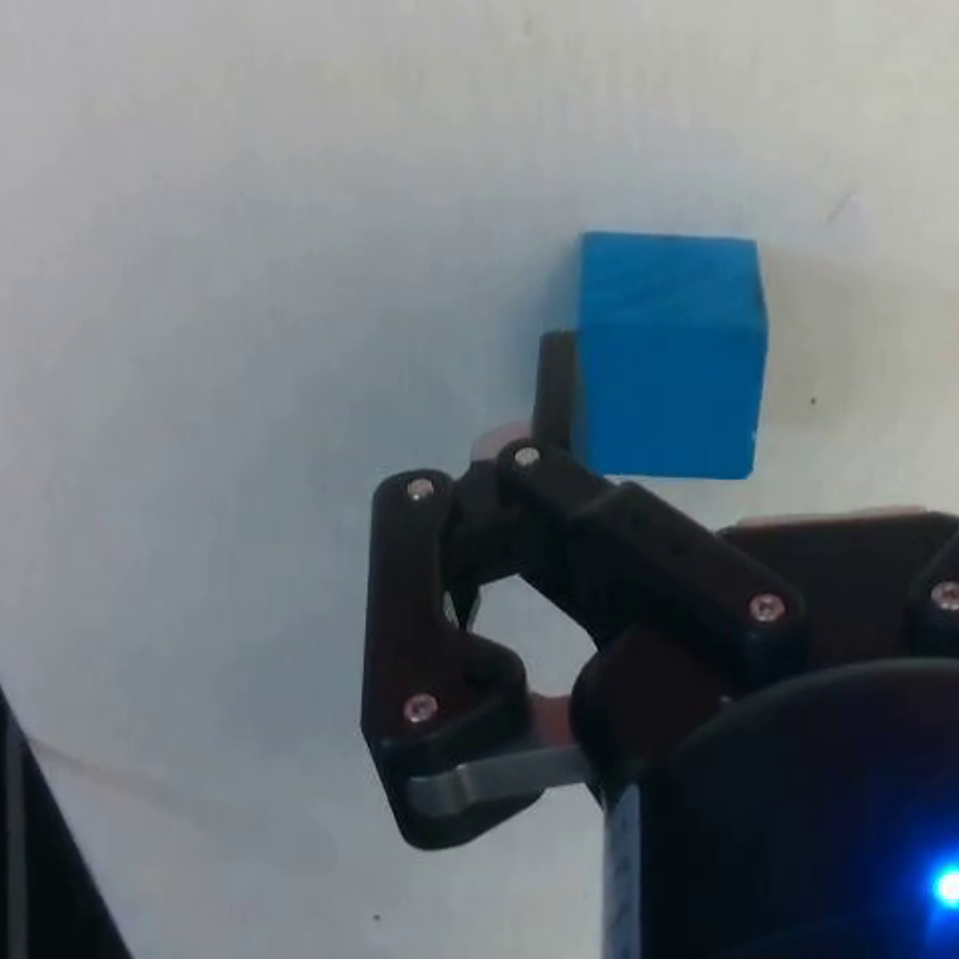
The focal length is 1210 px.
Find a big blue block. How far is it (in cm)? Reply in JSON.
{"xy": [670, 354], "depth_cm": 31.2}
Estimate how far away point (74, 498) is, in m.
0.407
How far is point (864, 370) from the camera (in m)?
0.372
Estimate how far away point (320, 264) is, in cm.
35.4
